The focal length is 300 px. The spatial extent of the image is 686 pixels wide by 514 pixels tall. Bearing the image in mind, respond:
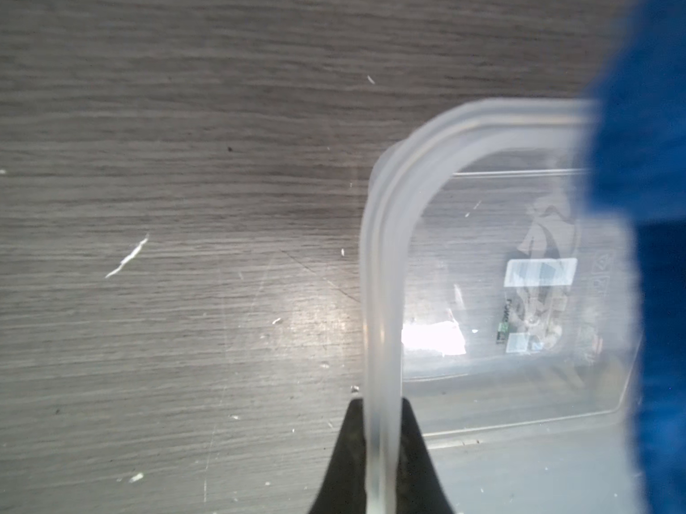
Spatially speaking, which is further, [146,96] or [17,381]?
[17,381]

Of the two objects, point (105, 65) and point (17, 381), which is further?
point (17, 381)

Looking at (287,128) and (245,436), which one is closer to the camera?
(287,128)

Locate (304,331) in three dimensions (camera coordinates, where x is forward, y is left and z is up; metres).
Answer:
(0.140, 0.016, -0.031)

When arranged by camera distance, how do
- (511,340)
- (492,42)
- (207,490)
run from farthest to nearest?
(207,490) → (511,340) → (492,42)

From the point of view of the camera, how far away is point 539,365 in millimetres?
154

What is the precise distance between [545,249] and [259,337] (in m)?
0.135

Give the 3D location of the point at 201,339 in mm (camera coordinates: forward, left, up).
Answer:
(139, 60, -33)

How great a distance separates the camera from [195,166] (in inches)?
4.45

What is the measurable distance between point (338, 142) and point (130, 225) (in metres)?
0.083

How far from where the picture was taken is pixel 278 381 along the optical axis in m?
0.149

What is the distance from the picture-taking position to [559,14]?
97 millimetres

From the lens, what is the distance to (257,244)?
4.89 inches

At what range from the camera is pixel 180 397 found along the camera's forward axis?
0.150m

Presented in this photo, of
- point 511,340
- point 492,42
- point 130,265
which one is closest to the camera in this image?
point 492,42

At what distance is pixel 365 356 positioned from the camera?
0.480 feet

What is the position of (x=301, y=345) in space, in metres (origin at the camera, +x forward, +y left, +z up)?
(0.142, 0.018, -0.038)

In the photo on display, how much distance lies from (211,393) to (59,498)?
0.311 ft

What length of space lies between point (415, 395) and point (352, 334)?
49 mm

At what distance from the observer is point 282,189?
0.117 metres

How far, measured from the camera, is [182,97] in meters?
0.105

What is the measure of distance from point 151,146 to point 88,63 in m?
0.027

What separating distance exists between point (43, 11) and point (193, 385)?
134 mm
